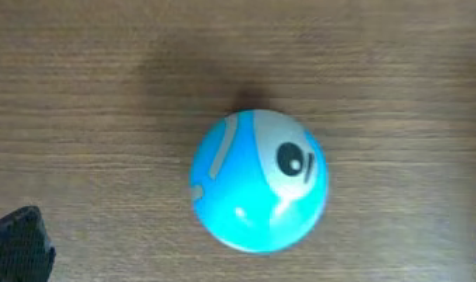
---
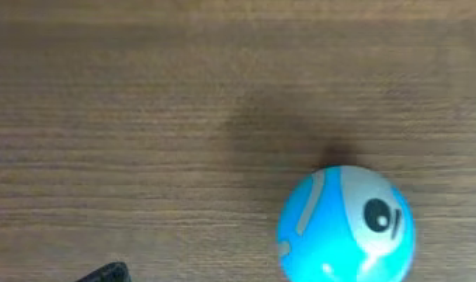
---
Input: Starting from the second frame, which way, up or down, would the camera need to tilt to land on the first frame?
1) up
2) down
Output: 2
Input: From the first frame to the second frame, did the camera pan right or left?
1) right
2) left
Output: 2
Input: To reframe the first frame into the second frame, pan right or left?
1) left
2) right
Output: 1
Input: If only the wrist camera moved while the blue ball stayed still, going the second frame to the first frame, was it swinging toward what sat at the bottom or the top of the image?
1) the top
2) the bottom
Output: 2
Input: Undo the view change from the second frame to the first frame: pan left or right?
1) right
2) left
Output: 2
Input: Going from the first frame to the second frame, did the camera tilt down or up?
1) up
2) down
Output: 1
